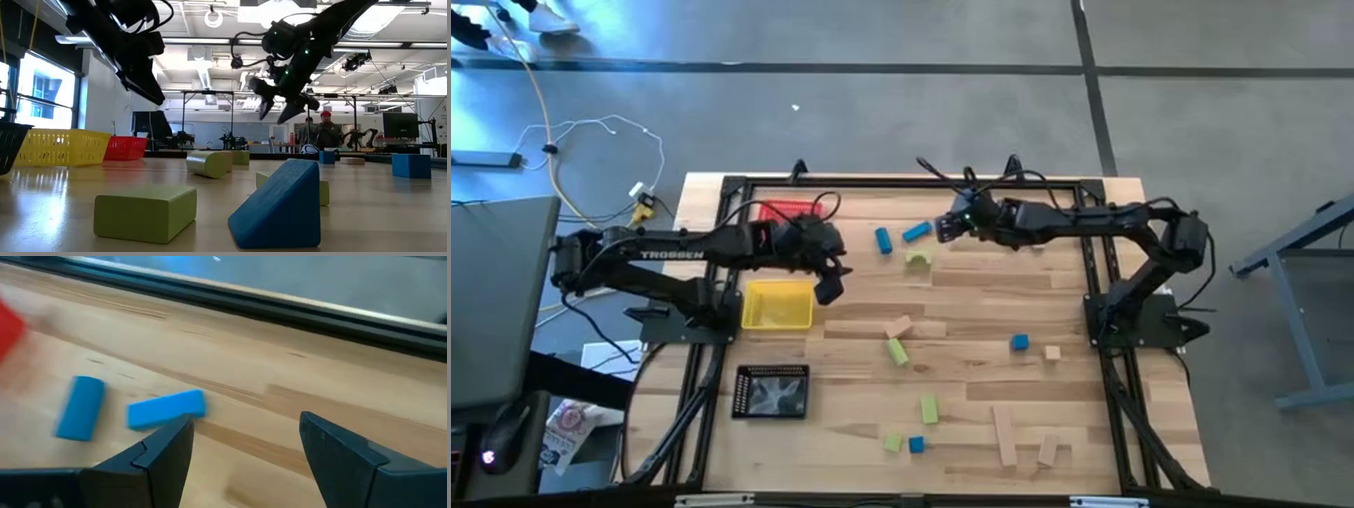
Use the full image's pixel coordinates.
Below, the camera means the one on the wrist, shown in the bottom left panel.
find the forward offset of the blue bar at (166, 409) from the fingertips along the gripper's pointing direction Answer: The blue bar at (166, 409): 10.0 centimeters.
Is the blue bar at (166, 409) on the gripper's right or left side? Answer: My answer: left.
